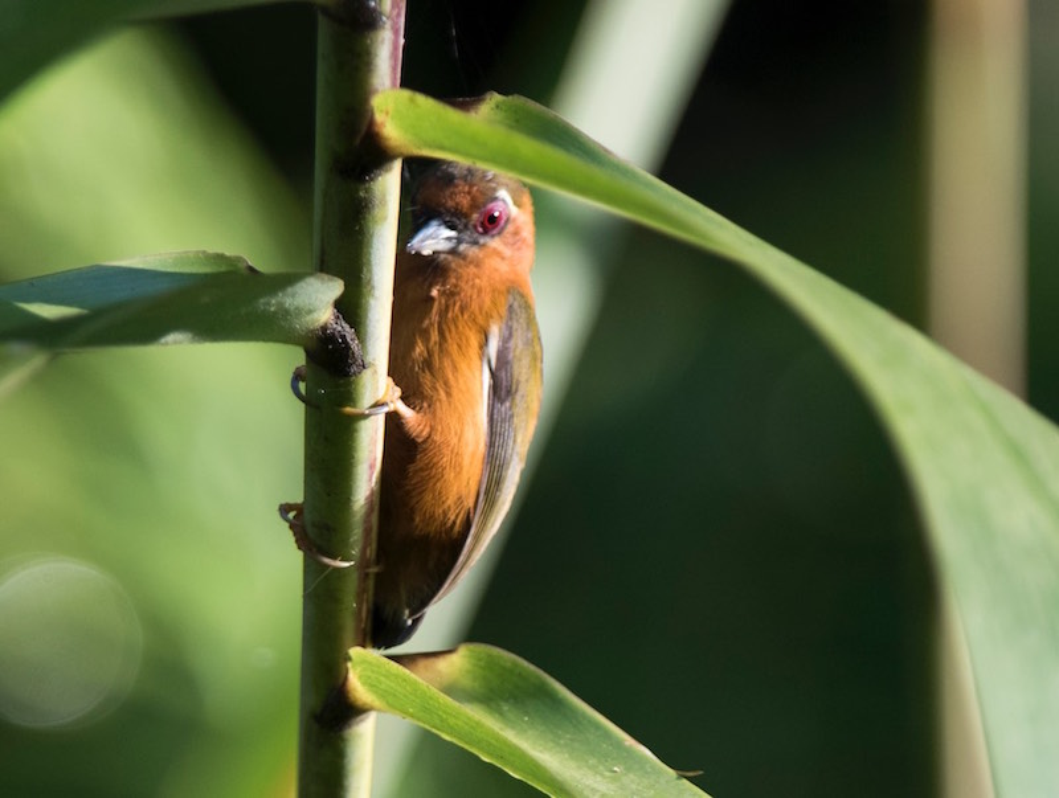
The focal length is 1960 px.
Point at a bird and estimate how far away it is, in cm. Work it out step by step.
Pixel: (453, 388)
Opposite edges: (401, 642), (485, 170)
Size in pixels = sqrt((485 - 401)^2 + (642 - 170)^2) = 479 px
Real size: about 8.5 cm
Depth = focal length * real size / size in pixels = 1960 * 8.5 / 479 = 34.8 cm
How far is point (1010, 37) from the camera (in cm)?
49.8
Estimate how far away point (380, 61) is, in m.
0.205
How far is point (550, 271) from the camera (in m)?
0.362
